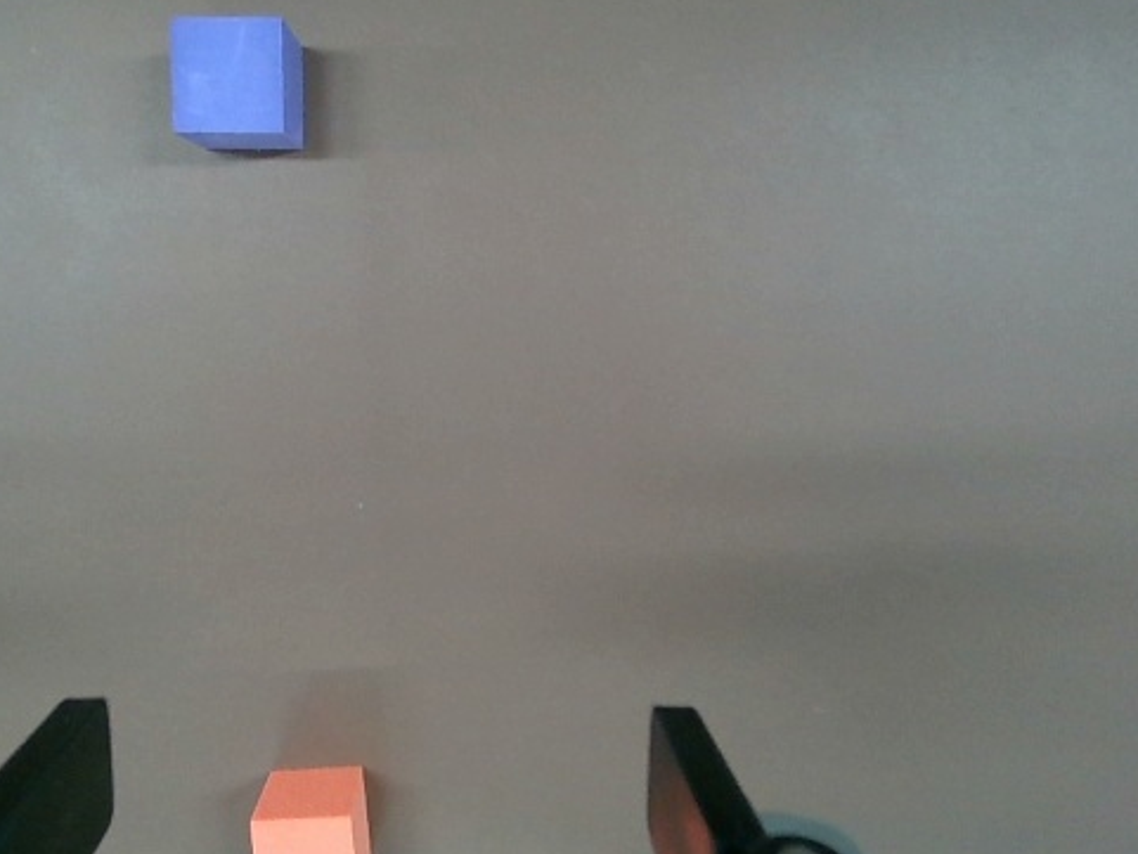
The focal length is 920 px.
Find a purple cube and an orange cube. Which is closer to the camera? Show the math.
Purple cube: pixel (237, 79), depth ≈ 47.4 cm
Orange cube: pixel (311, 840), depth ≈ 53.2 cm
Comparison: 47.4 < 53.2
Answer: purple cube
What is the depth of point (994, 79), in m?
0.53
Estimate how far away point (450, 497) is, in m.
0.56
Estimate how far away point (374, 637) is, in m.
0.57
